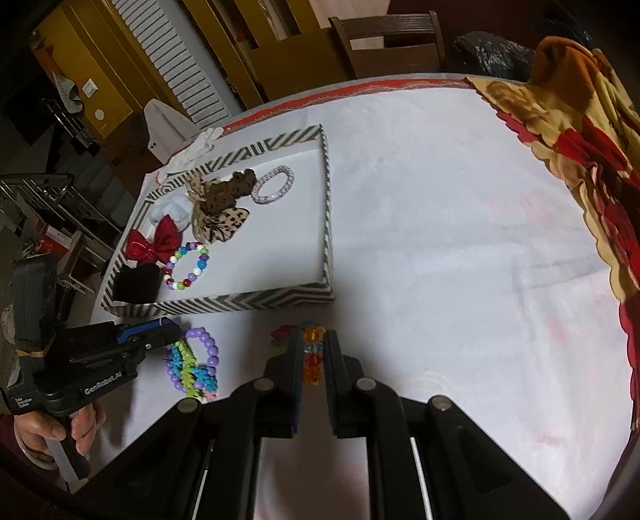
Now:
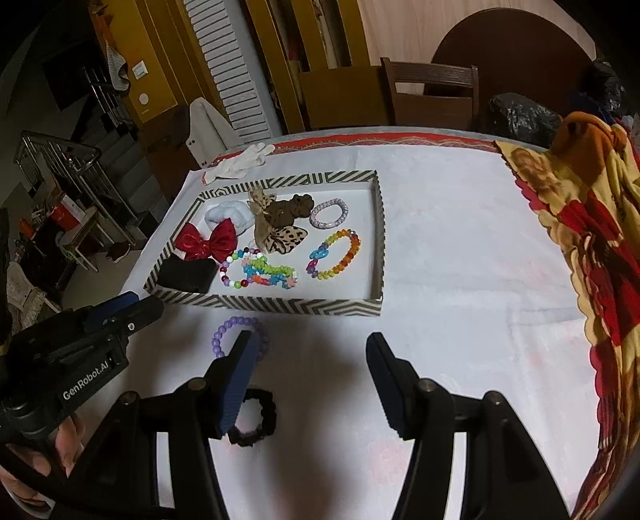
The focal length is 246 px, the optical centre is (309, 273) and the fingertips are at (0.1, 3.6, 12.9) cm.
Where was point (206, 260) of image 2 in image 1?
[153, 265]
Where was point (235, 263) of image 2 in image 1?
[179, 262]
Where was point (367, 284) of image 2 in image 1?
[316, 261]
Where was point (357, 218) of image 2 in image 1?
[304, 183]
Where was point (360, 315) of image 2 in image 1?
[309, 303]
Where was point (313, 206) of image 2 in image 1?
[254, 181]
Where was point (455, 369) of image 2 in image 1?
[447, 360]
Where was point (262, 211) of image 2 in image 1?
[198, 199]
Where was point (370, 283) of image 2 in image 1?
[319, 259]
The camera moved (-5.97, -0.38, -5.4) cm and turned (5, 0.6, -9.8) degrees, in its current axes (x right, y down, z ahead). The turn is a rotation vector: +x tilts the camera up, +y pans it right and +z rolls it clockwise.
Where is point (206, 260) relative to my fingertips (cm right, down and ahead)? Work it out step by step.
Same point in image 1: (153, 265)
Lens distortion: too large to triangulate
Depth ≈ 30.5 cm
Right of the camera ≈ -13.7 cm
Down from the camera ≈ -1.8 cm
From the fingertips = (right, down, depth) - fingertips = (-13.7, -1.8, 30.5) - (0.1, 3.6, 12.9) = (-13.8, -5.4, 17.6) cm
Between the fingers? no
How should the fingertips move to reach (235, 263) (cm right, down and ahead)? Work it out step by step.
Same point in image 1: (179, 262)
Lens distortion: too large to triangulate
Depth ≈ 33.4 cm
Right of the camera ≈ -10.4 cm
Down from the camera ≈ -1.4 cm
From the fingertips = (right, down, depth) - fingertips = (-10.4, -1.4, 33.4) - (0.1, 3.6, 12.9) = (-10.5, -5.0, 20.5) cm
Between the fingers? no
